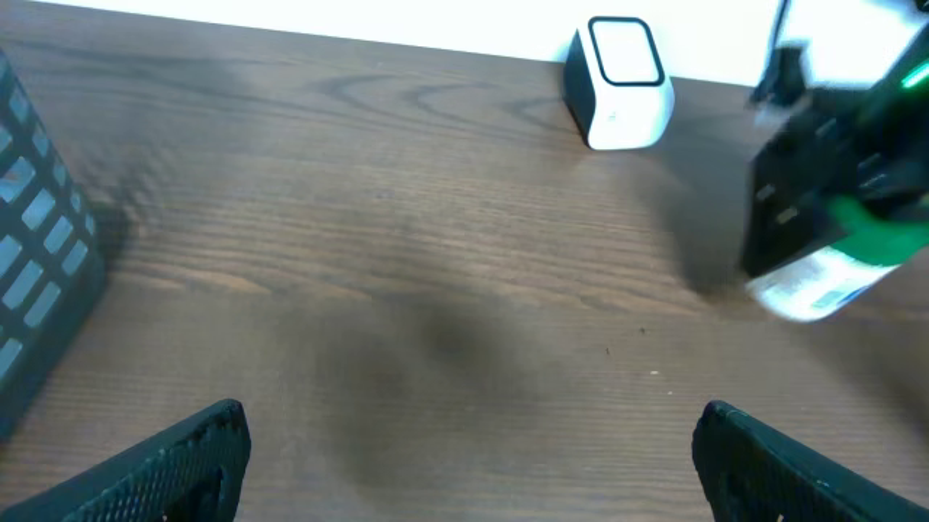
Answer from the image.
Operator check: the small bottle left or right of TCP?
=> right
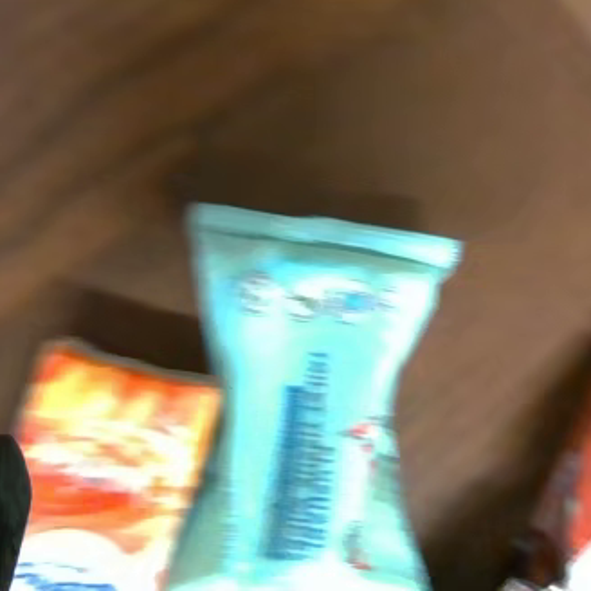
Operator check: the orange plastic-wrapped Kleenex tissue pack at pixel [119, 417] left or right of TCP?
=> left
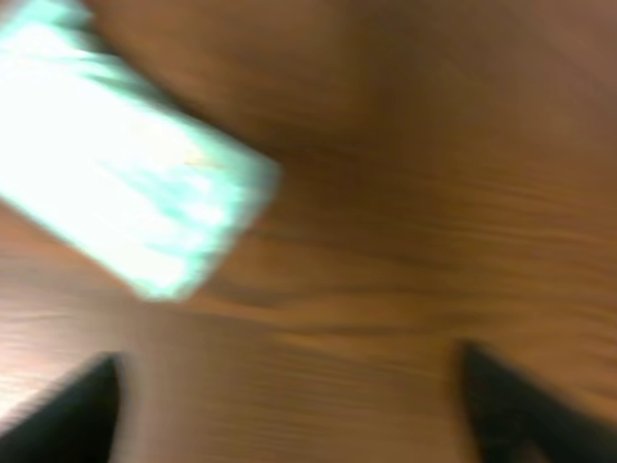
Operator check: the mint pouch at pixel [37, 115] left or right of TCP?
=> left
